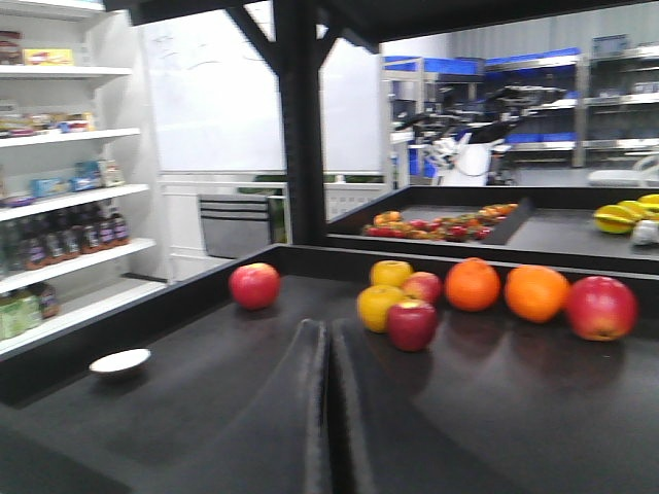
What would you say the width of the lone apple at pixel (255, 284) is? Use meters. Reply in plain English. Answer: Somewhere near 0.097 meters.
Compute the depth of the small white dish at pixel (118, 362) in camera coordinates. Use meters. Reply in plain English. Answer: About 0.761 meters.
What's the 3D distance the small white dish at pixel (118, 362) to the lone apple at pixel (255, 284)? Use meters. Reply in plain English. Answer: Estimated: 0.290 meters.
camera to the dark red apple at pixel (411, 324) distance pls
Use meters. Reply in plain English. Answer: Somewhere near 0.765 meters.
